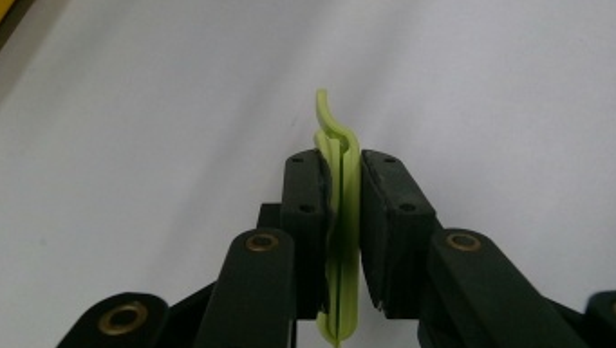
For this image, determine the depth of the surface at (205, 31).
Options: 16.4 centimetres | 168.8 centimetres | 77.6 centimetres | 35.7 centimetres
16.4 centimetres
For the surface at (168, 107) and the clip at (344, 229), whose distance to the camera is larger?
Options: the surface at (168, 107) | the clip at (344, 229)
the surface at (168, 107)
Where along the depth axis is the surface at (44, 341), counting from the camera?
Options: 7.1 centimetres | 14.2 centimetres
14.2 centimetres
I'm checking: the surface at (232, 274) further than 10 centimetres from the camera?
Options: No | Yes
No
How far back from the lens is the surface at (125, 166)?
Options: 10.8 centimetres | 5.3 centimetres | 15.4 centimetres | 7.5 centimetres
15.4 centimetres
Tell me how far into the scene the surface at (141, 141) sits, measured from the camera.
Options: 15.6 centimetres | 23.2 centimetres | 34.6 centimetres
15.6 centimetres
